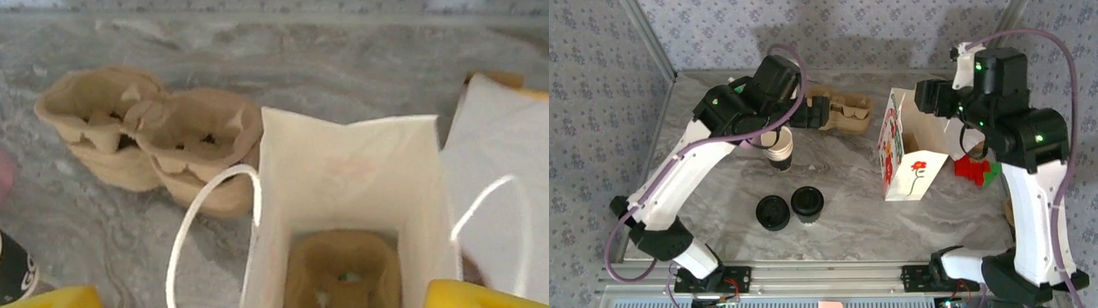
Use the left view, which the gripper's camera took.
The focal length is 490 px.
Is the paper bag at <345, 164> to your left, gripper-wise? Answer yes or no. No
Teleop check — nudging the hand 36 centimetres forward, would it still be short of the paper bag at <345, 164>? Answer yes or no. No
